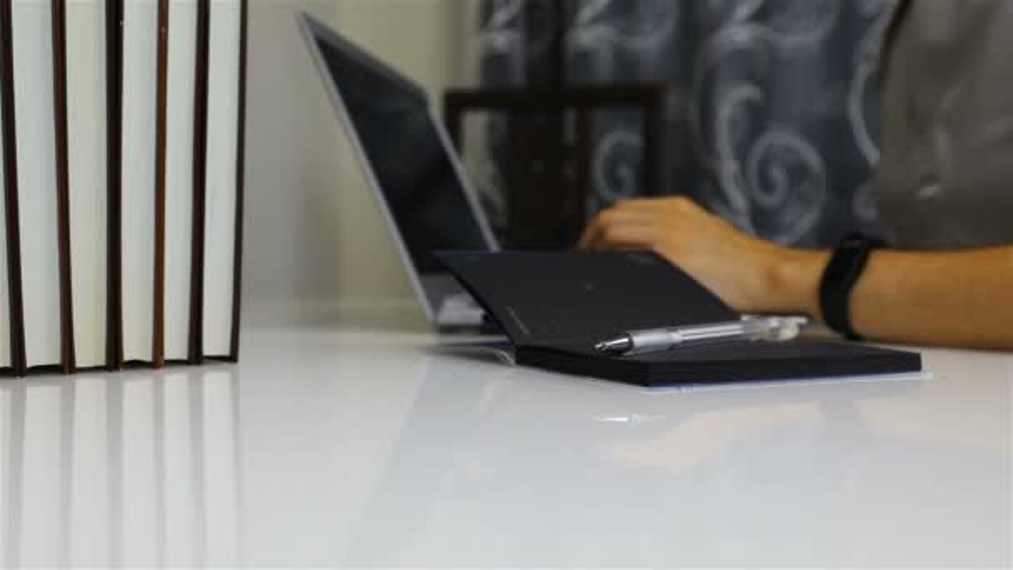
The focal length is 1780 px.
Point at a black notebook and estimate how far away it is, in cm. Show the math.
Position in the image: (633, 302)
Endpoints: (437, 255), (920, 369)
Apparent size = sqrt((920 - 437)^2 + (369 - 255)^2) = 496 px
Actual size: about 26.9 cm
Distance from the camera = focal length * actual size / apparent size = 1780 * 26.9 / 496 = 96.5 cm
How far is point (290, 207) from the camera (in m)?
1.587
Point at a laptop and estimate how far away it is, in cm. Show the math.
Position in the image: (407, 170)
Endpoints: (307, 14), (480, 324)
Apparent size = sqrt((480 - 307)^2 + (324 - 14)^2) = 355 px
Actual size: about 25.1 cm
Distance from the camera = focal length * actual size / apparent size = 1780 * 25.1 / 355 = 125.9 cm
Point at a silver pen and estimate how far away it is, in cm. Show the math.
Position in the image: (703, 335)
Endpoints: (595, 345), (807, 322)
Apparent size = sqrt((807 - 595)^2 + (345 - 322)^2) = 213 px
Actual size: about 11.2 cm
Distance from the camera = focal length * actual size / apparent size = 1780 * 11.2 / 213 = 93.6 cm
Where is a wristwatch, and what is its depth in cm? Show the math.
Position in the image: (845, 280)
Endpoints: (832, 329), (857, 234)
Apparent size = sqrt((857 - 832)^2 + (329 - 234)^2) = 98 px
Actual size: about 6.3 cm
Distance from the camera = focal length * actual size / apparent size = 1780 * 6.3 / 98 = 114.4 cm
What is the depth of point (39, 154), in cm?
85.7
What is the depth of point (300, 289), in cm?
161.5
